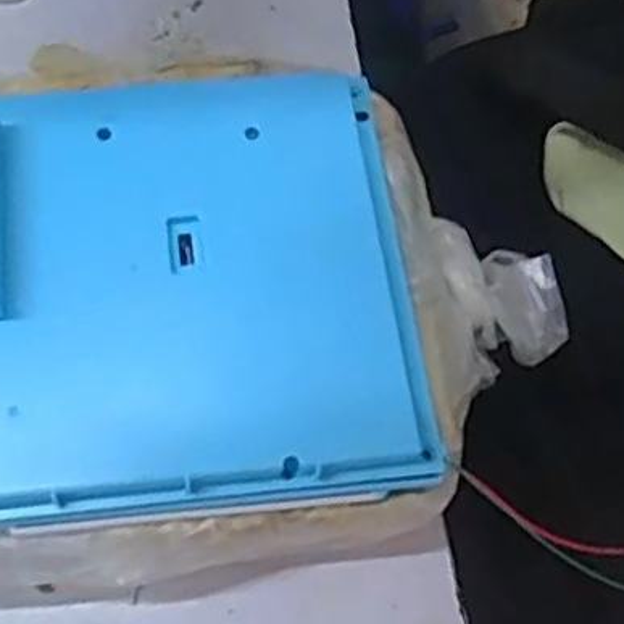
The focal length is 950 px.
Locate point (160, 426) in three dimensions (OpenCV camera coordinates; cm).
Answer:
(-4.0, 3.0, 25.3)

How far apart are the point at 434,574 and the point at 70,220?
0.157 metres

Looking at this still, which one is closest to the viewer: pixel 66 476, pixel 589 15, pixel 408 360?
pixel 66 476

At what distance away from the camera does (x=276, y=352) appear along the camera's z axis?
26.5cm

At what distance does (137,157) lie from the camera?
275 millimetres

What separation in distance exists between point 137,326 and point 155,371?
13 mm

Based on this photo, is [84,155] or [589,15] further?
[589,15]

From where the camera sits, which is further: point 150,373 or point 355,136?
point 355,136

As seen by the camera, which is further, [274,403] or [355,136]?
[355,136]

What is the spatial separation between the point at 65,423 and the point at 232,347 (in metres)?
0.049

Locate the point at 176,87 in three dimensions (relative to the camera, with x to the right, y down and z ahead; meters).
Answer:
(-0.042, -0.070, 0.290)

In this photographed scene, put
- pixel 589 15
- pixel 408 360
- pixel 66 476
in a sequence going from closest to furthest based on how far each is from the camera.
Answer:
pixel 66 476
pixel 408 360
pixel 589 15

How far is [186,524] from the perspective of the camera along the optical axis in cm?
26.5

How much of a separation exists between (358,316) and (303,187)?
1.68 inches

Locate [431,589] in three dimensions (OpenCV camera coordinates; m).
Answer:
(0.036, 0.084, 0.308)

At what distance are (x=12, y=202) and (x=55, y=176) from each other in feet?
0.048

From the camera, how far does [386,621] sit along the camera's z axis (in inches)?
11.95

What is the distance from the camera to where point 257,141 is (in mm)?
283

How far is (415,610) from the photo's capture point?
0.305 meters

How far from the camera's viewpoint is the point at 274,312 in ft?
0.880

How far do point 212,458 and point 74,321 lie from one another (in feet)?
0.172

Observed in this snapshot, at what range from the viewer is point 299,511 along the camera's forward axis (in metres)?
0.270

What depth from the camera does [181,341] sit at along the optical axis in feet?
0.854
